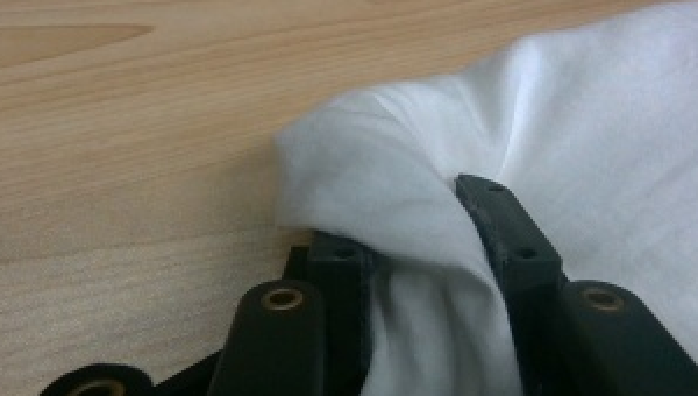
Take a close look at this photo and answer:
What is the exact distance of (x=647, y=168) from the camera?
120mm

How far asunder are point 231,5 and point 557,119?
0.10 m

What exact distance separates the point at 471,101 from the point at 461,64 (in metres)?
0.03

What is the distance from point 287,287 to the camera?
7.5cm

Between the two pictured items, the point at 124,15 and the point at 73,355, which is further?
the point at 124,15

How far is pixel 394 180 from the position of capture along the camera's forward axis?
0.09 meters

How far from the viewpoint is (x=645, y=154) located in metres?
0.12

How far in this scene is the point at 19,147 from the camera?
114 millimetres

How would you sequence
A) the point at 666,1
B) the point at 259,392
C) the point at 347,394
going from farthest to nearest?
1. the point at 666,1
2. the point at 347,394
3. the point at 259,392

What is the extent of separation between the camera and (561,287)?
0.239 ft

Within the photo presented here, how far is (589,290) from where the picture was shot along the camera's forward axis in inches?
2.81

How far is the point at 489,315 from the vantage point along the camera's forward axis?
75 mm

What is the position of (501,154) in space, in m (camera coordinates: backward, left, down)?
(-0.116, -0.035, -0.010)

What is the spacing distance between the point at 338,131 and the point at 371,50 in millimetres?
56

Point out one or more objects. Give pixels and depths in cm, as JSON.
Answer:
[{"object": "white cloth", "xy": [689, 159], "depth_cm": 12.5}]

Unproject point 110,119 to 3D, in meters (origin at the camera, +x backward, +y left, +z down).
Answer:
(-0.122, 0.056, -0.018)

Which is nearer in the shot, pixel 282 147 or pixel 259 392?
pixel 259 392

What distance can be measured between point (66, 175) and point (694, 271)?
13.8 cm
